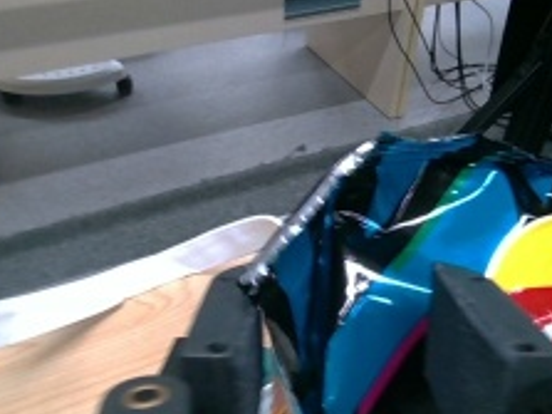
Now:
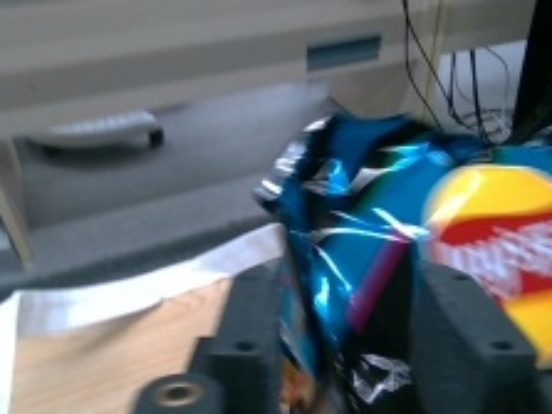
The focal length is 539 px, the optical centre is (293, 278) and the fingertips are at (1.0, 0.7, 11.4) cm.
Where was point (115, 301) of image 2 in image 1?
[70, 305]
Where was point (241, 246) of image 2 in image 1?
[209, 241]
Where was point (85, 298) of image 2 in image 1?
[35, 305]
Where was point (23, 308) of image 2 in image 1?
out of view
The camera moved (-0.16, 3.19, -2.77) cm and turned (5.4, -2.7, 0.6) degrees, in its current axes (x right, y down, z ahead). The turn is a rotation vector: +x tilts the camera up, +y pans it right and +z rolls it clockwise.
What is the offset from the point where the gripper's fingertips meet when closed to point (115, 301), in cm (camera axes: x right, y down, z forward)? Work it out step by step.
Match in image 1: (70, 305)
Lens distortion: small
Corrected for the turn = (70, 305) rotated by (-5.4, 2.7, -0.6) degrees = (98, 358)
Shift in y = 358 - 301 = 57 px
Pixels from centre = 358 - 278 = 80 px
Depth = (focal length · move down - pixels from centre · move ahead) / shift = (539 · 3.19 - 80 · (-2.77)) / 57 = (1719.41 - (-221.6)) / 57 = 1941.01 / 57 = 34.1 cm
Right of the camera = (x - centre x) · depth / focal length = (115 - 293) · 34.1 / 539 = -11.3 cm
Down from the camera = (y - centre y) · depth / focal length = (301 - 278) · 34.1 / 539 = 1.5 cm
Offset = (right, down, depth) - fingertips = (-11.3, 1.5, 34.1) - (1.0, 0.7, 11.4) = (-12.3, 0.8, 22.7) cm
Would closing now pinch that exact spot? no
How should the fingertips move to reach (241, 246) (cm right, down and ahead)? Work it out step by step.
Match in image 1: (209, 241)
Lens distortion: small
Corrected for the turn = (209, 241) rotated by (-5.4, 2.7, -0.6) degrees = (235, 293)
Shift in y = 293 - 246 = 47 px
Pixels from centre = 293 - 278 = 15 px
Depth = (focal length · move down - pixels from centre · move ahead) / shift = (539 · 3.19 - 15 · (-2.77)) / 47 = (1719.41 - (-41.55)) / 47 = 1760.96 / 47 = 37.5 cm
Right of the camera = (x - centre x) · depth / focal length = (241 - 293) · 37.5 / 539 = -3.6 cm
Down from the camera = (y - centre y) · depth / focal length = (246 - 278) · 37.5 / 539 = -2.2 cm
Offset = (right, down, depth) - fingertips = (-3.6, -2.2, 37.5) - (1.0, 0.7, 11.4) = (-4.6, -2.9, 26.1) cm
Would closing now pinch that exact spot? no
